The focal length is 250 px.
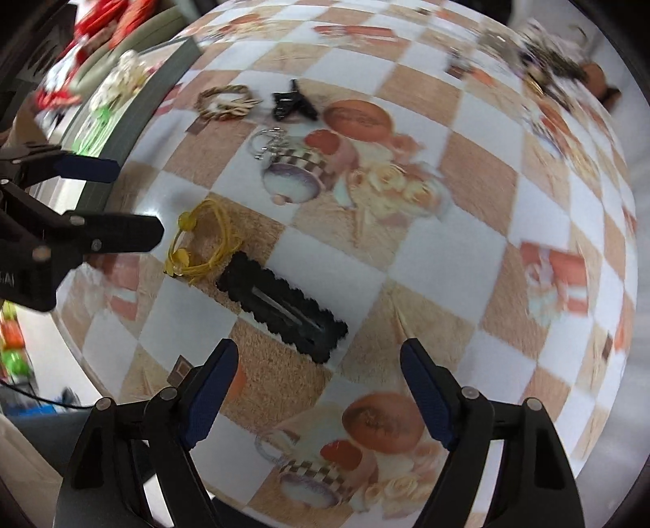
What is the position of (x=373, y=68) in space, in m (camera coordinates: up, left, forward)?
(0.186, -0.049, 0.162)

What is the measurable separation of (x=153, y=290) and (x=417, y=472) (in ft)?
0.74

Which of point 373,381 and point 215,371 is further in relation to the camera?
point 373,381

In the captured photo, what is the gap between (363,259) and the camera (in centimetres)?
14.3

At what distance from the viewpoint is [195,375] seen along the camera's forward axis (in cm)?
8.1

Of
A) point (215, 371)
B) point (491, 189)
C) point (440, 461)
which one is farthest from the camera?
point (491, 189)

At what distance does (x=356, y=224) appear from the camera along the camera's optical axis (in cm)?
14.6

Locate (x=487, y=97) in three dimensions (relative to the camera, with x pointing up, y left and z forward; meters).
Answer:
(0.169, -0.158, 0.148)

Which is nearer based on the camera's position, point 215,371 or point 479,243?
point 215,371

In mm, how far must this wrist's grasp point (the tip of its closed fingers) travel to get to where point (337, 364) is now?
18

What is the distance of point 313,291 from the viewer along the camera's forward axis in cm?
14.3

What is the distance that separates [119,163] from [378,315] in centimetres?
27.6

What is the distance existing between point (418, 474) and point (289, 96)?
0.28 m

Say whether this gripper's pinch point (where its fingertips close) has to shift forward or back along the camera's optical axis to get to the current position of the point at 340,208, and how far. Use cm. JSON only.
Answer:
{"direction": "forward", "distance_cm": 1.9}

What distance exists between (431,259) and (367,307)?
0.158 feet

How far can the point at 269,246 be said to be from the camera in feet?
0.49

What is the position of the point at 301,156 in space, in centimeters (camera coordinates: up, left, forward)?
(8.1, 1.2, 15.5)

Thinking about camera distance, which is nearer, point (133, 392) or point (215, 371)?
point (215, 371)

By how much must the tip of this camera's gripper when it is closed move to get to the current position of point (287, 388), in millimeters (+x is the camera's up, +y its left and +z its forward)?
(-30, 20, 9)

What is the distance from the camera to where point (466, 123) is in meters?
0.15

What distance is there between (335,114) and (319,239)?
0.328ft

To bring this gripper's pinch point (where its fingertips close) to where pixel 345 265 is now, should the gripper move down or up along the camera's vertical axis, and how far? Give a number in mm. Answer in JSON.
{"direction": "up", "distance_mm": 43}

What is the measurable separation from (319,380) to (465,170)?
0.555 ft

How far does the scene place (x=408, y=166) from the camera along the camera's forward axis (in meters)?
0.15

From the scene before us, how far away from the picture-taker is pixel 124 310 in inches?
6.18

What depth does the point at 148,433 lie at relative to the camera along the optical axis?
4.9 cm

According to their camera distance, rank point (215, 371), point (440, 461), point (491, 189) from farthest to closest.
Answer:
point (491, 189)
point (440, 461)
point (215, 371)
